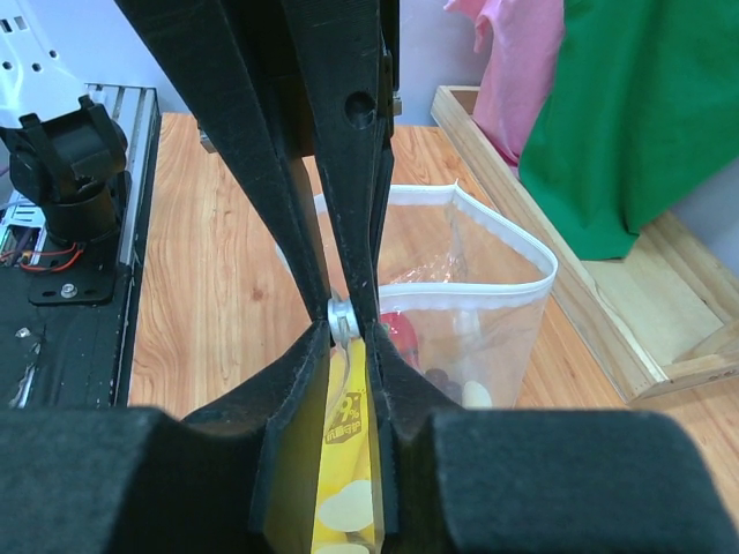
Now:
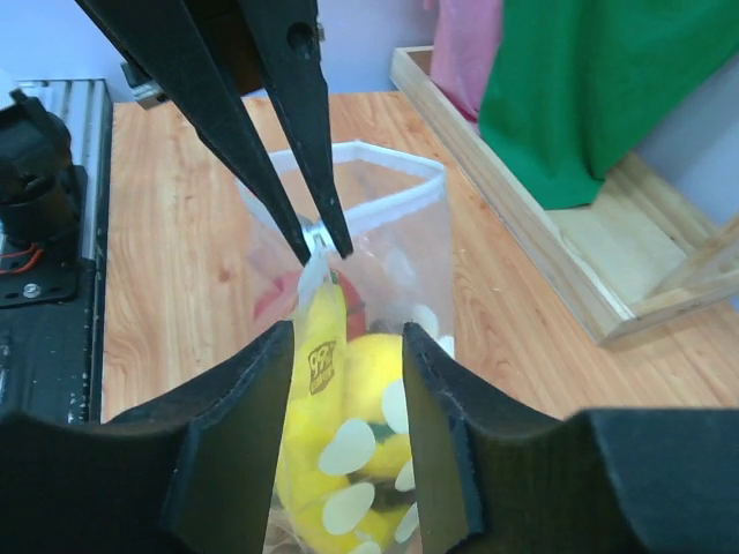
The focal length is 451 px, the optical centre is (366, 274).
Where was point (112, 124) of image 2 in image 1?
[159, 132]
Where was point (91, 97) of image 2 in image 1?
[141, 104]
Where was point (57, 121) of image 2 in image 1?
[117, 129]
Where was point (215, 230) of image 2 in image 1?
[251, 247]
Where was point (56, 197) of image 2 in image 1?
[102, 201]
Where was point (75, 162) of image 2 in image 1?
[125, 167]
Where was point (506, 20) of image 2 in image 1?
[559, 72]
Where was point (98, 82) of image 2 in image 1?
[149, 91]
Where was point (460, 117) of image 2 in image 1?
[499, 159]
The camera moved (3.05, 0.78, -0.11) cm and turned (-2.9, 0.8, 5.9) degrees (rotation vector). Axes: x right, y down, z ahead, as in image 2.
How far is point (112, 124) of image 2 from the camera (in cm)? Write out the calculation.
Match in image 1: (159, 132)
Lens distortion: small
With the camera's turn undone = (159, 132) rotated by (2.9, -0.8, -5.9) degrees = (133, 129)
Disparity in x = 133 - 112 = 21 px
Pixels from centre = 133 - 366 = -233 px
Depth = (focal length * move right - pixels from centre * move ahead) / disparity = (451 * 3.05 - (-233) * (-0.11)) / 21 = (1375.55 - 25.63) / 21 = 1349.92 / 21 = 64.3 cm
